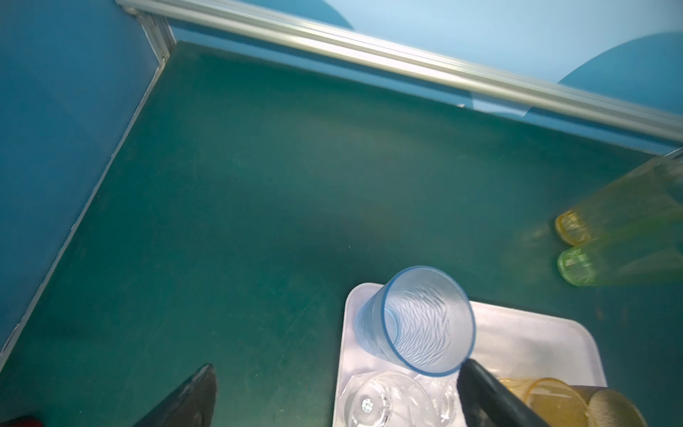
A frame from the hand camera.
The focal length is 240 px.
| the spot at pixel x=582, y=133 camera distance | 55.4 cm |
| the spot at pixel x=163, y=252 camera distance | 31.3 cm |
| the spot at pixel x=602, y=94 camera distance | 48.3 cm |
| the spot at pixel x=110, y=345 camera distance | 26.8 cm |
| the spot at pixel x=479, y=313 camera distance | 35.4 cm |
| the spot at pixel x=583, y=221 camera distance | 39.0 cm |
